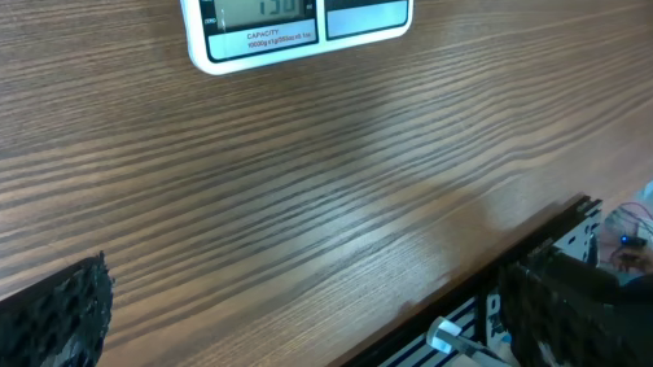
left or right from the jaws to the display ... left
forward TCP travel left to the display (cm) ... 15
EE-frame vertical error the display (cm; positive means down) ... -4
